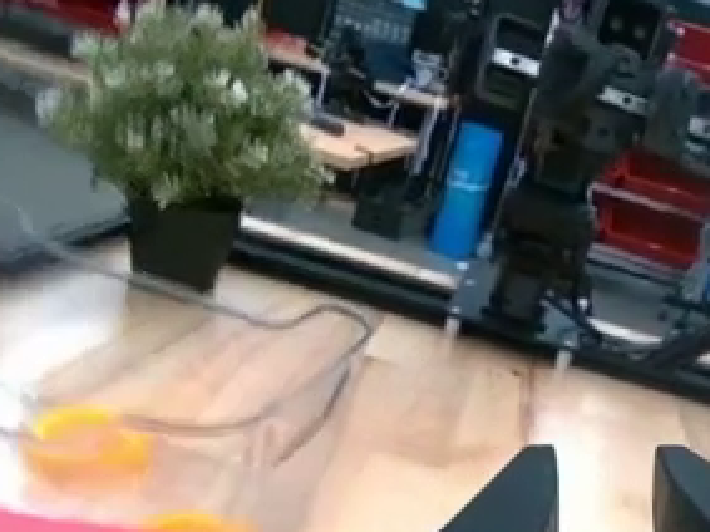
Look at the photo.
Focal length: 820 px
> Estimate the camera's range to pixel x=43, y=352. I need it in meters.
Approximately 0.542 m
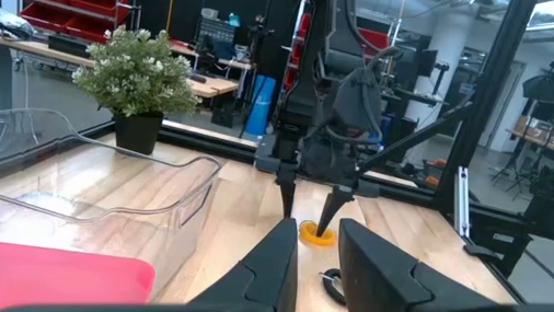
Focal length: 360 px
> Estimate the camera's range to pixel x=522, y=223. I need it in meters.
Approximately 0.731 m
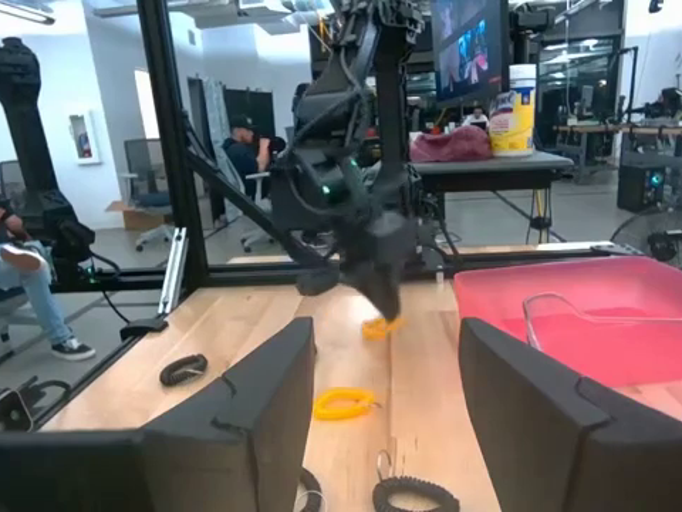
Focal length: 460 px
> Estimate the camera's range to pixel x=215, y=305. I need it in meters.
Approximately 0.722 m
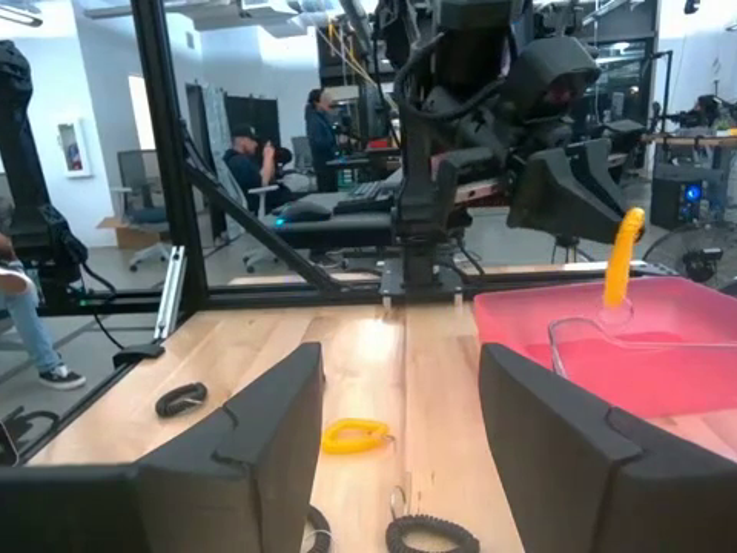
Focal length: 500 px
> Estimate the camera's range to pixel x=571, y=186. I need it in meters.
Approximately 0.326 m
